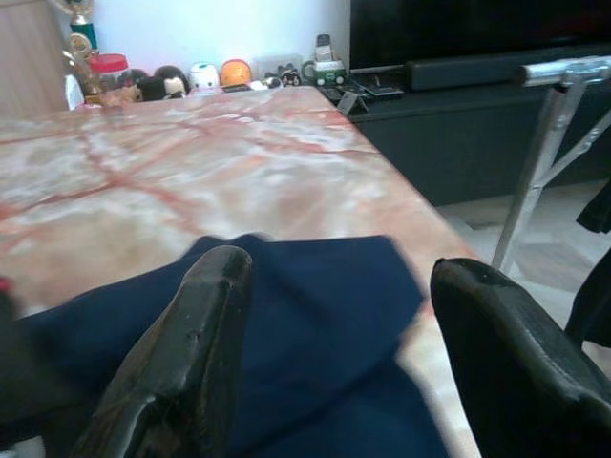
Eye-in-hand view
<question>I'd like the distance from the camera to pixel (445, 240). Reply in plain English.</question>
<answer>From the lens, pixel (445, 240) is about 31.2cm away.</answer>
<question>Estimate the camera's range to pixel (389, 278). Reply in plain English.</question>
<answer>From the lens, pixel (389, 278) is about 24.0cm away.</answer>
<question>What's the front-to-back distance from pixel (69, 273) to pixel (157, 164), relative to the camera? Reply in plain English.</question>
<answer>Behind pixel (69, 273), at a greater camera distance, sits pixel (157, 164), by 16.6cm.</answer>
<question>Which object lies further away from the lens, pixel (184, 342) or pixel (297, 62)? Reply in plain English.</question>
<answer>From the camera's viewpoint, the farther of pixel (184, 342) and pixel (297, 62) is pixel (297, 62).</answer>
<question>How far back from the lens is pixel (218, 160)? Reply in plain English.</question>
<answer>Relative to the camera, pixel (218, 160) sits at a depth of 46.0cm.</answer>
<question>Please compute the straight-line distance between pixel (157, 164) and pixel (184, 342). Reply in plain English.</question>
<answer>Straight-line distance, pixel (157, 164) to pixel (184, 342): 44.0cm.</answer>
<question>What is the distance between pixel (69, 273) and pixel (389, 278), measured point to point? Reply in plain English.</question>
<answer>The direct distance between pixel (69, 273) and pixel (389, 278) works out to 23.7cm.</answer>
